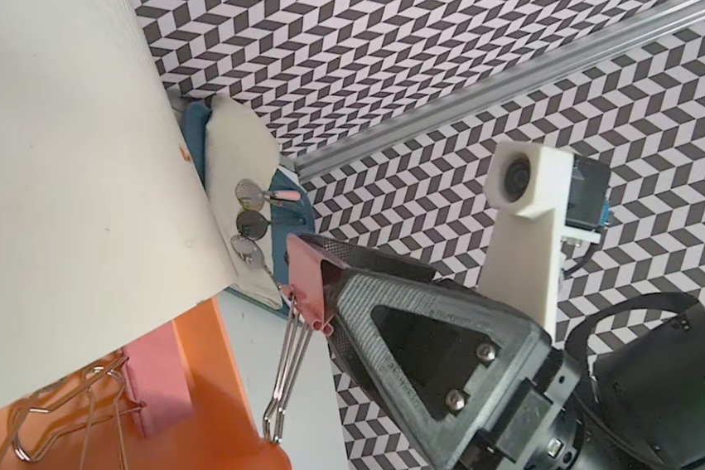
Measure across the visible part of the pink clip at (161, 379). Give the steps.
Physical size ≈ 2.8 cm
Endpoints: (126, 387), (185, 374)
Size in the image = √((185 − 126)² + (387 − 374)²) = 60 px
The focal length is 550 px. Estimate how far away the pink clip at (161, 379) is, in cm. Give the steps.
Depth = focal length × physical size ÷ size in the image = 550 × 2.8 ÷ 60 = 25.7 cm
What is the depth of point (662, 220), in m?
0.734
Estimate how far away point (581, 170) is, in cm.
24.9
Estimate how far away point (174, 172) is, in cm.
22.2
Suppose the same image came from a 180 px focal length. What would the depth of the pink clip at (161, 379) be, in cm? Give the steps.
Depth = focal length × physical size ÷ size in the image = 180 × 2.8 ÷ 60 = 8.4 cm
